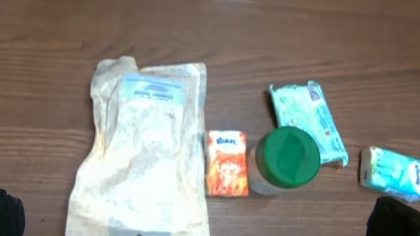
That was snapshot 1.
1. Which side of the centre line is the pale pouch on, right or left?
left
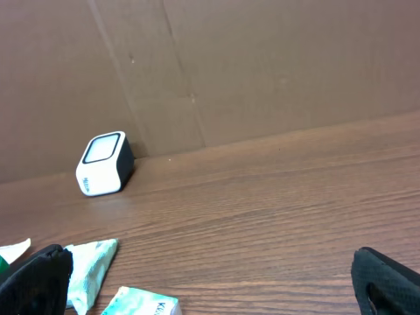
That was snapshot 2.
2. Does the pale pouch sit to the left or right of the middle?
left
